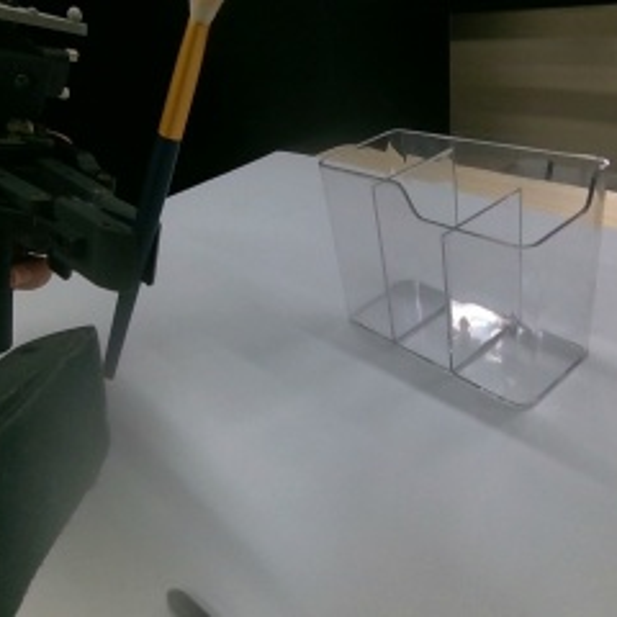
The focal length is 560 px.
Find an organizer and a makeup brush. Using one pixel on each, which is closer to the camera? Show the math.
Organizer: pixel (494, 317), depth ≈ 23.8 cm
Makeup brush: pixel (160, 181), depth ≈ 17.8 cm
Comparison: 17.8 < 23.8
Answer: makeup brush
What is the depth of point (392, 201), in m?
0.255
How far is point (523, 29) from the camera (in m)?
1.427
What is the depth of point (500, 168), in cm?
27.1
